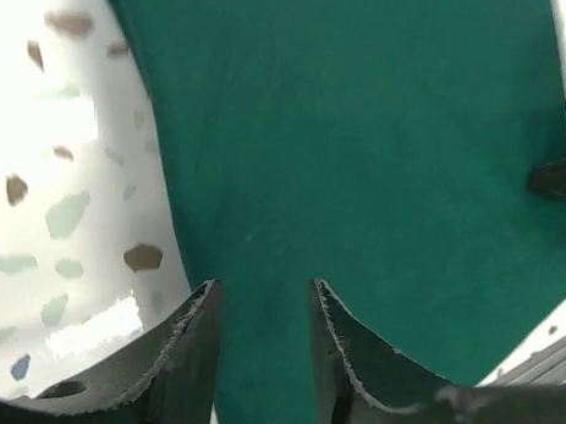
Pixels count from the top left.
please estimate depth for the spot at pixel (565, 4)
42.3cm
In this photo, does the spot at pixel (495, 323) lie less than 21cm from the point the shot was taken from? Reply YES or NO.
NO
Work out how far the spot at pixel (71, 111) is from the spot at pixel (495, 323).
26.6cm
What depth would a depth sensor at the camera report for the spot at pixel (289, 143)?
22.7cm
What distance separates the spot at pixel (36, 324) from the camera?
21.5cm
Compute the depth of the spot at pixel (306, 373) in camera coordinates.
22.4cm
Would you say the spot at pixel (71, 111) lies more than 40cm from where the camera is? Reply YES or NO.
NO
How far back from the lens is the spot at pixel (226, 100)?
21.2cm
